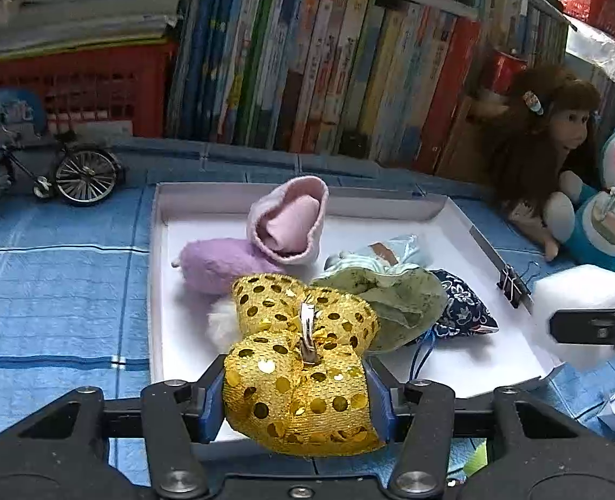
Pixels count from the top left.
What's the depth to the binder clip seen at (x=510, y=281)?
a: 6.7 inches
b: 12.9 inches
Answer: b
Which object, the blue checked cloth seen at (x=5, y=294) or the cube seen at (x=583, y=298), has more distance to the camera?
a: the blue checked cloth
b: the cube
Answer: a
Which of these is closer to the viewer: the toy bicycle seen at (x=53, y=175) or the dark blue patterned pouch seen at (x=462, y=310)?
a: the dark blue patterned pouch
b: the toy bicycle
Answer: a
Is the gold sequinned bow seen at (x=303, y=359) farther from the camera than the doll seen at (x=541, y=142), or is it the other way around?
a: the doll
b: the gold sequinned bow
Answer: a
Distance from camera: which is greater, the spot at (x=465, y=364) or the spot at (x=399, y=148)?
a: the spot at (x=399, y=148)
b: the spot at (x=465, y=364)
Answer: a
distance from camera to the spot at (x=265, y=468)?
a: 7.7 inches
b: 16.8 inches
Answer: a
